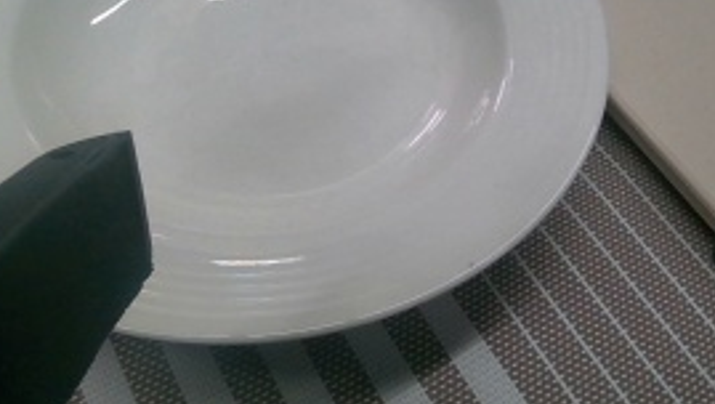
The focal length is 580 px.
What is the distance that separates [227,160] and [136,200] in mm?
100

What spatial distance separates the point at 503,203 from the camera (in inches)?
5.97

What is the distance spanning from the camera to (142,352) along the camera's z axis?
0.165 m

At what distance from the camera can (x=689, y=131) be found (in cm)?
19.4

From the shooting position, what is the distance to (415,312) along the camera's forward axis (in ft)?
0.555

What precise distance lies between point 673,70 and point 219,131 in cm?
16.5

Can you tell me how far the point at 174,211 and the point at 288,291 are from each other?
54 mm

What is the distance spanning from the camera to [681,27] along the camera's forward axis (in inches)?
8.53

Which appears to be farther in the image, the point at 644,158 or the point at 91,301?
the point at 644,158

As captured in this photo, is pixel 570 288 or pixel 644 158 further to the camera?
pixel 644 158

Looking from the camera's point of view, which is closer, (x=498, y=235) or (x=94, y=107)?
(x=498, y=235)

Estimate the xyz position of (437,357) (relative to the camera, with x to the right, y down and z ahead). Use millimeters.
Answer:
(23, 44, 163)

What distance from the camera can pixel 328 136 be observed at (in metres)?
0.190

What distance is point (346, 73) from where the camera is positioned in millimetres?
202

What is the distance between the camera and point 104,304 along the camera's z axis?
0.264 feet

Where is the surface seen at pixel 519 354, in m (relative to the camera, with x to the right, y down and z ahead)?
(0.047, 0.044, 0.163)

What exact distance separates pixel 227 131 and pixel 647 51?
0.156 metres

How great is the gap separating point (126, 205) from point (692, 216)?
0.175 meters

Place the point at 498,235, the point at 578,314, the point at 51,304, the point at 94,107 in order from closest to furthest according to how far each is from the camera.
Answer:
the point at 51,304, the point at 498,235, the point at 578,314, the point at 94,107

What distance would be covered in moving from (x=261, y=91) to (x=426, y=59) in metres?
0.058

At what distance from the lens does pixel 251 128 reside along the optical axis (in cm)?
19.2

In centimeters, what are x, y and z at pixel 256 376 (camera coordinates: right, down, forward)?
(-2.8, 4.8, 16.1)

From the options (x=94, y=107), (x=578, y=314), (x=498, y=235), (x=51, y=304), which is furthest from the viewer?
(x=94, y=107)
